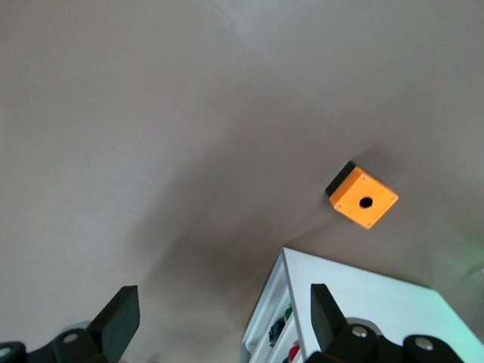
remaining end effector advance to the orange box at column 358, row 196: 296mm
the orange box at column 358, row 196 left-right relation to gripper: Right
